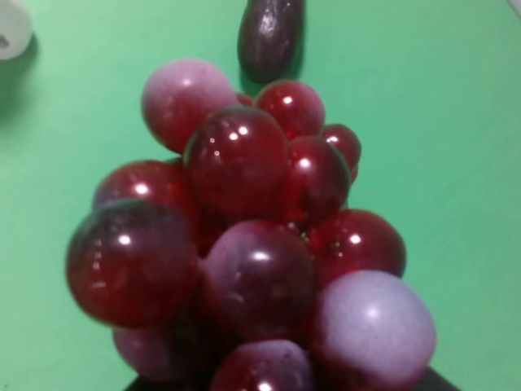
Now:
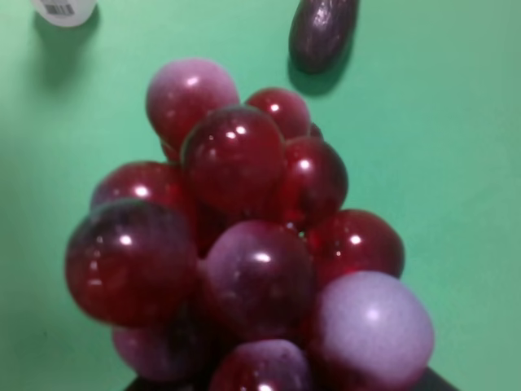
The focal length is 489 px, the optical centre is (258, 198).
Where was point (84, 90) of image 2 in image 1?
[28, 121]
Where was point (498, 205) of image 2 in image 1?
[467, 195]
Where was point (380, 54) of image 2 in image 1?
[332, 56]
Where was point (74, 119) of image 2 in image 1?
[20, 152]
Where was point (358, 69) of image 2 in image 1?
[311, 73]
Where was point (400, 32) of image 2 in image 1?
[350, 32]
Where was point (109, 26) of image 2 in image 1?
[50, 53]
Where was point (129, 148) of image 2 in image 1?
[82, 177]
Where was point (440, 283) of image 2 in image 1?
[417, 281]
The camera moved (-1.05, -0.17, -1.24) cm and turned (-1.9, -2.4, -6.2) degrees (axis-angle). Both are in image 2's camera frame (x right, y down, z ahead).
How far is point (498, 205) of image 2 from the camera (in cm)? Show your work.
Same point in image 1: (467, 195)
Lens distortion: small
Corrected for the turn = (467, 195) rotated by (1.9, 2.4, 6.2) degrees = (492, 203)
Disparity in x = 492 - 498 = -6 px, too small to triangulate
Estimated depth: about 36.4 cm
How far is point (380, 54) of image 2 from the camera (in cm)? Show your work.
Same point in image 1: (332, 56)
Lens distortion: small
Corrected for the turn = (332, 56) rotated by (1.9, 2.4, 6.2) degrees = (370, 47)
Disparity in x = 370 - 380 = -10 px
Pixels from centre = 370 - 258 = 112 px
Depth = (focal length * move right - pixels from centre * move ahead) / disparity = (489 * (-1.05) - 112 * (-1.24)) / (-10) = (-513.45 - (-138.88)) / (-10) = -374.57 / (-10) = 37.5 cm
